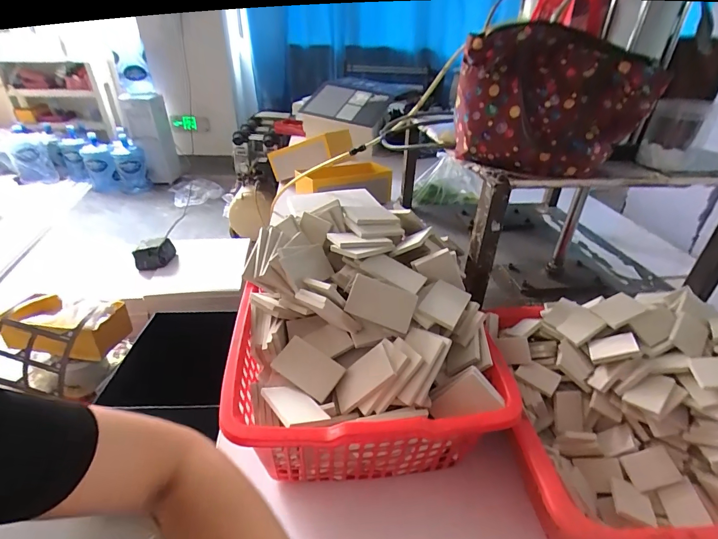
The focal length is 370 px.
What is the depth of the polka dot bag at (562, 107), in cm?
55.8
